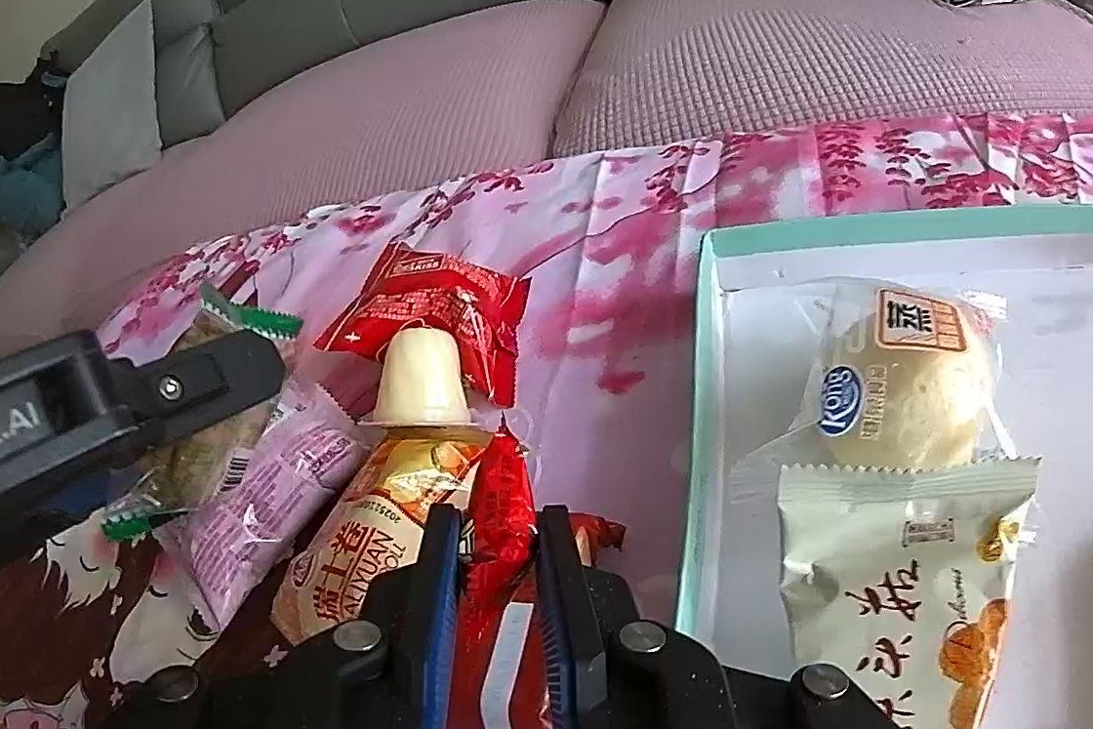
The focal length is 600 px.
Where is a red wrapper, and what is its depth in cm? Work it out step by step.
Location: (412, 289)
Opposite edges: (359, 294), (516, 343)
Size in pixels = sqrt((516 - 359)**2 + (343 - 294)**2) = 164 px
Real size ~ 7.0 cm
Distance = focal length * real size / size in pixels = 600 * 7.0 / 164 = 25.6 cm
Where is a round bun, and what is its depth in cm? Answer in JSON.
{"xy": [921, 408], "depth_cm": 11.2}
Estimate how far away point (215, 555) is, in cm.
20.7
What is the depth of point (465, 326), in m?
0.236
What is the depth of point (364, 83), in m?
0.699
